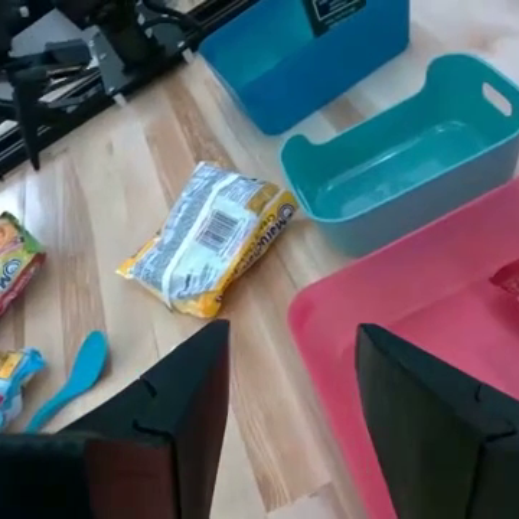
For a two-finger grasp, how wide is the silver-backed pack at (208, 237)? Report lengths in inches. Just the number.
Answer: 4.8
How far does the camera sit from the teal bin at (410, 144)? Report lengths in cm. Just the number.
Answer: 37.5
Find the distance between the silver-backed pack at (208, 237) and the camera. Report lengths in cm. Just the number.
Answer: 36.4
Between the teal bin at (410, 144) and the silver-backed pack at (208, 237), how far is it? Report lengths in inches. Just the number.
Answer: 7.0
